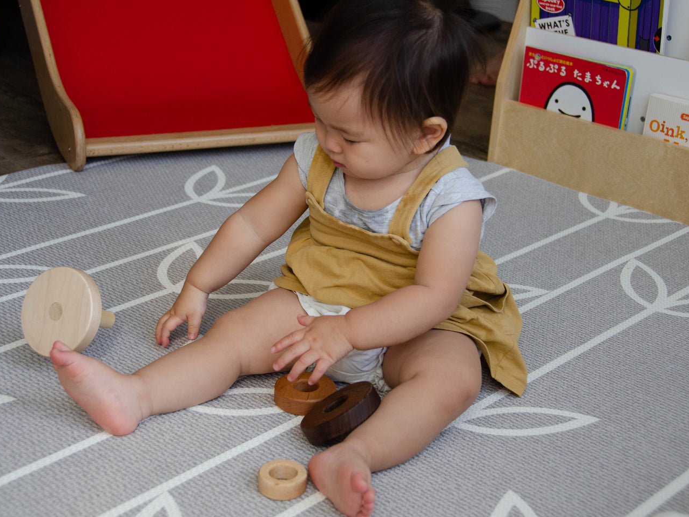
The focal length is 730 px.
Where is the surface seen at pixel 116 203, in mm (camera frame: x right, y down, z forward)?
(-357, -86, 1144)

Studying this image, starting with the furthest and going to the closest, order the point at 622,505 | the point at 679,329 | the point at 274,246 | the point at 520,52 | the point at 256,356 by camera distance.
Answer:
the point at 520,52 > the point at 274,246 > the point at 679,329 > the point at 256,356 > the point at 622,505

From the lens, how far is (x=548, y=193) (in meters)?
1.24

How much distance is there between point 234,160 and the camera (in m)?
1.32

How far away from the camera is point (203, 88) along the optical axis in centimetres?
142

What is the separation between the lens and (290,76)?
4.84 ft

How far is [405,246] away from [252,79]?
33.4 inches

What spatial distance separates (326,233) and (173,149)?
0.61 metres

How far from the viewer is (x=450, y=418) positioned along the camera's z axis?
669 millimetres

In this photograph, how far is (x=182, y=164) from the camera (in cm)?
130

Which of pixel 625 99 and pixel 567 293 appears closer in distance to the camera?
pixel 567 293

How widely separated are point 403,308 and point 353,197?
0.15 metres

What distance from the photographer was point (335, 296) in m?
0.75

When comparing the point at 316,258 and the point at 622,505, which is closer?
the point at 622,505

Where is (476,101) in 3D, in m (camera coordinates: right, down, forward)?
(0.31, -0.36, 1.69)

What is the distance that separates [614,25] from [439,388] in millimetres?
801

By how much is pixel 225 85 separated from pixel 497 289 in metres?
0.85

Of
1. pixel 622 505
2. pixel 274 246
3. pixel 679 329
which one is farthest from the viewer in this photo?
pixel 274 246

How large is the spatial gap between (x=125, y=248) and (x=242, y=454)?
459 millimetres

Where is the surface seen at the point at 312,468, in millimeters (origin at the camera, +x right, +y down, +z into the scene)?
(-26, 172, 598)

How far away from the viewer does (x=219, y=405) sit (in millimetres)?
714

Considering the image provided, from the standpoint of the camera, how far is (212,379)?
2.31 feet

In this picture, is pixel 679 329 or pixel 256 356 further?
pixel 679 329
